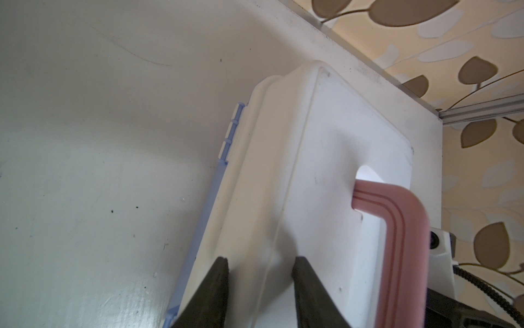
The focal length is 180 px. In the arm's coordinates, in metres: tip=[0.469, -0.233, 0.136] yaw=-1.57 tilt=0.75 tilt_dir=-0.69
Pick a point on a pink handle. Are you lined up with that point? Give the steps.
Pink handle: pixel (386, 201)
Spot straight below the gripper: (259, 269)
Offset right in the picture: about 0.053 m
Offset up in the picture: about 0.033 m
Picture right, in the arm's axes = (cos(yaw), sin(yaw)) = (cos(-1.57), sin(-1.57)) = (0.001, -1.000)
Picture up, in the arm's axes = (-sin(yaw), cos(yaw)) = (1.000, 0.001)
Move = offset right * picture right + offset up * picture up = 0.053 * (0.001, -1.000) + 0.033 * (1.000, 0.001) = (0.033, -0.053) m
Goal = tip + move = (0.469, -0.233) + (0.033, -0.053) = (0.502, -0.286) m
Length of the move = sqrt(0.033^2 + (-0.053)^2) = 0.062 m
Lined up (within 0.02 m)? 0.062 >= 0.02, so no
